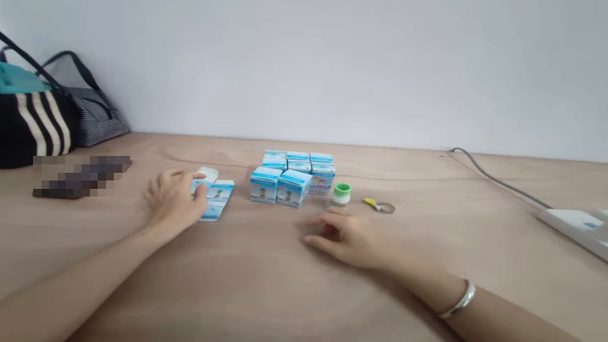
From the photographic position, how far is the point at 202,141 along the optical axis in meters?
0.631

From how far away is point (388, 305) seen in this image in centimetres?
27.7

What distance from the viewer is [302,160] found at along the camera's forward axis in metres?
0.437

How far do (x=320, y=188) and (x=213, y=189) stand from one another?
0.203 meters

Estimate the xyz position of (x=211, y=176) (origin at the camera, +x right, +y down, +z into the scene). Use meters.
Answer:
(-0.193, 0.016, 0.453)

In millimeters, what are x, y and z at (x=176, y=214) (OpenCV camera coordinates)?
(-168, 76, 286)

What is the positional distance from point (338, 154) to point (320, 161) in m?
0.229

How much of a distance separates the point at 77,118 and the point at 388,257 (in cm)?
71.2

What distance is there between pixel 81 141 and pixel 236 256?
0.560 m

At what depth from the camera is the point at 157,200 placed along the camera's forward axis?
0.985 ft

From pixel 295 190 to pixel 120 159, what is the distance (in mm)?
416

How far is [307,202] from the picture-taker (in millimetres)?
426

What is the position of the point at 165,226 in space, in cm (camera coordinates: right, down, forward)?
(-17.6, 9.4, 27.5)

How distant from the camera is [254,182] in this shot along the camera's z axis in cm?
37.3

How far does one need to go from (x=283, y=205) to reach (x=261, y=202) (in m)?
0.039

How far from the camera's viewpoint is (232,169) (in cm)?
48.6

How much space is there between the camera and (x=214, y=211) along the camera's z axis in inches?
14.02

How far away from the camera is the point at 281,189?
0.388 metres
